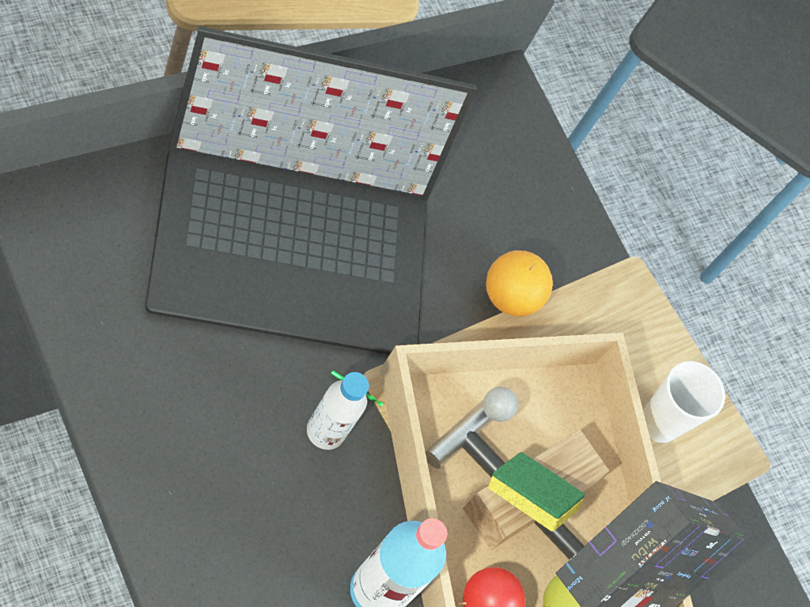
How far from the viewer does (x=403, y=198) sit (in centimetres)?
209.3

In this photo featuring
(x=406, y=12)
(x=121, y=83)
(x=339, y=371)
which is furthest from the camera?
(x=121, y=83)

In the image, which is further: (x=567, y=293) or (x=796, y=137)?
(x=796, y=137)

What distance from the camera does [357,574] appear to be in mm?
1837

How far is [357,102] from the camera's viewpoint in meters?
1.963

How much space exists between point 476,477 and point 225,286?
1.259ft

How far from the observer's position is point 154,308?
6.327 ft

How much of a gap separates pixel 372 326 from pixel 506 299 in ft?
0.562

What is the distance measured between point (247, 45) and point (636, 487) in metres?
0.711

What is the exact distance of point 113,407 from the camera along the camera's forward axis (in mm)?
1874

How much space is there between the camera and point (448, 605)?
1.801 meters

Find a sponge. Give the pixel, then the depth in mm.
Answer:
(536, 491), 1869 mm

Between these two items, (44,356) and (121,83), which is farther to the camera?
(121,83)

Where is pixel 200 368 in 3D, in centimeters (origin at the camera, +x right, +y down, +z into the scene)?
(-24.3, 7.8, 192.5)

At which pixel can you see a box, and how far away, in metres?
(653, 552), 1.690 metres

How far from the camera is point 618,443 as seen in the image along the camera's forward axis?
2025 millimetres

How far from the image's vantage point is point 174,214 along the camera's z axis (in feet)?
6.531

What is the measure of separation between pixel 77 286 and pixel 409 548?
53.4cm

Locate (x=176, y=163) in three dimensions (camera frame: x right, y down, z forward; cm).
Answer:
(-28.6, -17.6, 202.3)
